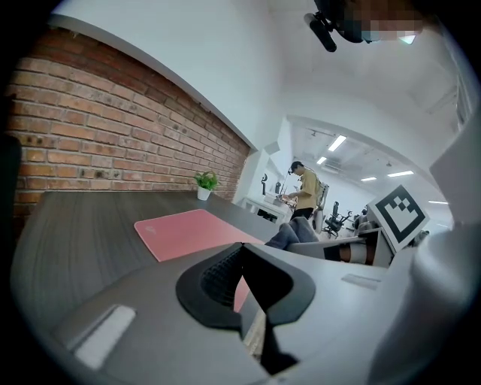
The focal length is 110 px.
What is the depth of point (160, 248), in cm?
28.3
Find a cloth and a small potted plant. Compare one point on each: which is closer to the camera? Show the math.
Cloth: at (296, 231), depth ≈ 17.1 cm
Small potted plant: at (207, 182), depth ≈ 83.0 cm
Compare the depths: 17.1 < 83.0
Closer: cloth
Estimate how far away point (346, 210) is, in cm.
365.8
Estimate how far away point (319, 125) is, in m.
1.38
